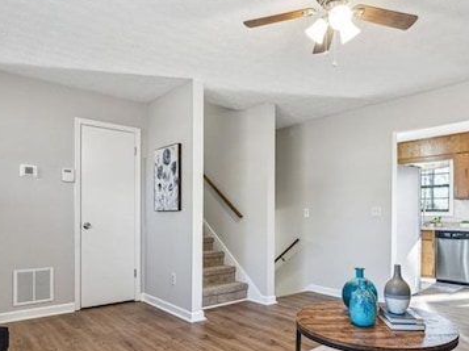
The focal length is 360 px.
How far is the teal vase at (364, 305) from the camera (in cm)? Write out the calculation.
Opposite edges: (363, 277), (363, 328)
Real size ≈ 25.6 cm
Apparent size = 328 - 277 = 51 px
Depth = focal length · real size / apparent size = 360 · 25.6 / 51 = 180.7 cm
